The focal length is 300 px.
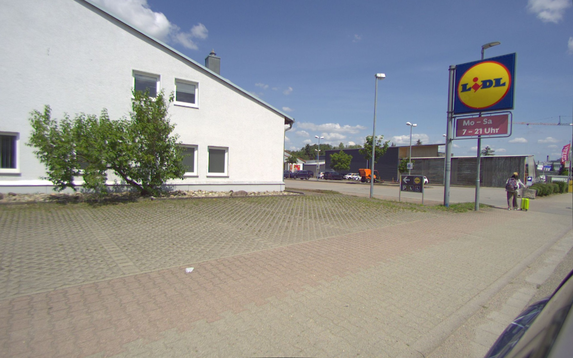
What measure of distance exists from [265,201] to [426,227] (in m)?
5.60

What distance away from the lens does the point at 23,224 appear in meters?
6.09

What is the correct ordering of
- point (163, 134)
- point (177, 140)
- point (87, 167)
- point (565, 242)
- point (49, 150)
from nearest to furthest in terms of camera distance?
1. point (565, 242)
2. point (49, 150)
3. point (87, 167)
4. point (163, 134)
5. point (177, 140)

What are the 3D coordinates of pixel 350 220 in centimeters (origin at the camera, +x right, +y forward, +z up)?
(184, 805, -118)

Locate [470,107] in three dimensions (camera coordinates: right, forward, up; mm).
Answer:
(7363, 11623, 2579)

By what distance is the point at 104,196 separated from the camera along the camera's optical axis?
9646 millimetres

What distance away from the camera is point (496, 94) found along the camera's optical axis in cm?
1100

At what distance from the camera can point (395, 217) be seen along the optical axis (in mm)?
8913

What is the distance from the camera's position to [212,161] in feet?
46.1

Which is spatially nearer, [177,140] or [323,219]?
[323,219]

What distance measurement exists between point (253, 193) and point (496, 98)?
399 inches

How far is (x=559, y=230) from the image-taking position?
840cm

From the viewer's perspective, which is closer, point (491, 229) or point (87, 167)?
point (491, 229)

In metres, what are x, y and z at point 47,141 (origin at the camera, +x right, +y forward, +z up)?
(-6.68, 8.41, 0.93)

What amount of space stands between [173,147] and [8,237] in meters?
7.92

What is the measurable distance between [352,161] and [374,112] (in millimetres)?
62054

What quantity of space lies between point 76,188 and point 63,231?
4.04 m

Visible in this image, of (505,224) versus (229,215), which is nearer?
(229,215)

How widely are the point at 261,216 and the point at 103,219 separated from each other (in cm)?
375

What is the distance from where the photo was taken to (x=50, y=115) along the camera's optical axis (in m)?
8.53

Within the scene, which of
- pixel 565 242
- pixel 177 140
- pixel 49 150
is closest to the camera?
pixel 565 242

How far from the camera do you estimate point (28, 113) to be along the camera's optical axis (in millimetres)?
10062

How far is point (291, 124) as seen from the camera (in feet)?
53.8
